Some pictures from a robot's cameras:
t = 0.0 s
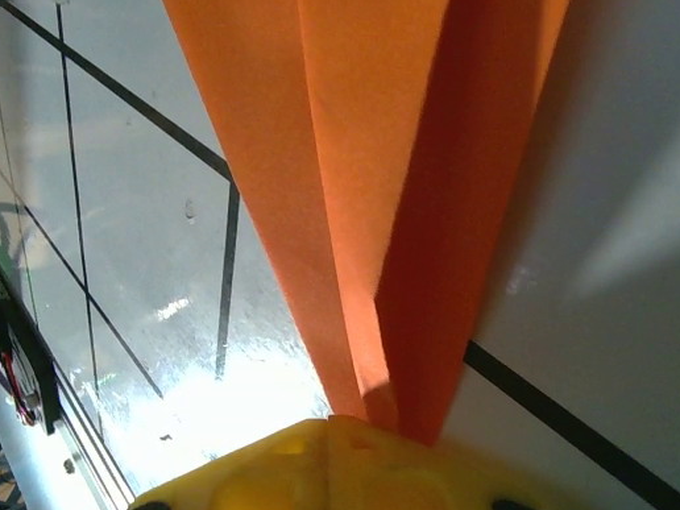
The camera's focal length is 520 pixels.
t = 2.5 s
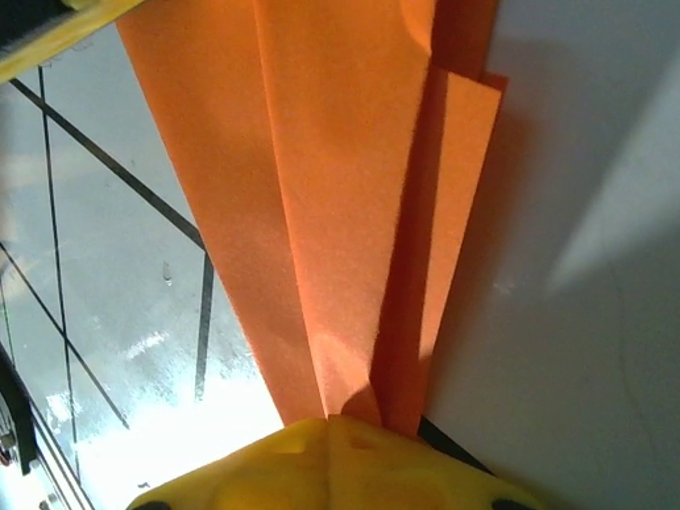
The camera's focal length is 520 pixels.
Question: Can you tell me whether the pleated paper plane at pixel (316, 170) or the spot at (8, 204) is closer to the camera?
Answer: The pleated paper plane at pixel (316, 170)

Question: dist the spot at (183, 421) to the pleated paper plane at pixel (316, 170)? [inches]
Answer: 4.0 inches

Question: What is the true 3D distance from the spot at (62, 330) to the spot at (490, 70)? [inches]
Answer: 8.4 inches

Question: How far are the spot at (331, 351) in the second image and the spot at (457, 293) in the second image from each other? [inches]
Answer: 1.0 inches

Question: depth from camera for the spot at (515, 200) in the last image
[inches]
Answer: 2.5 inches

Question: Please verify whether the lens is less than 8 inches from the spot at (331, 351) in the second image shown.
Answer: Yes

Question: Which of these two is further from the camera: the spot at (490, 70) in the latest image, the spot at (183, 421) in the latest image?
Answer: The spot at (183, 421) in the latest image

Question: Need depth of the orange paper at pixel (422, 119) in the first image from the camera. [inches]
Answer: 2.5 inches

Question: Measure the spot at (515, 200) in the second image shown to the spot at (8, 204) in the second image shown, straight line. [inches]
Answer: 9.6 inches

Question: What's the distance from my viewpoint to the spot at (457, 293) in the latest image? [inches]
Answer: 2.8 inches

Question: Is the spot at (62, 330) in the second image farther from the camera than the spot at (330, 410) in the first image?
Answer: Yes

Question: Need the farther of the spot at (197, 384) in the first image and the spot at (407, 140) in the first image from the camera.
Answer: The spot at (197, 384) in the first image

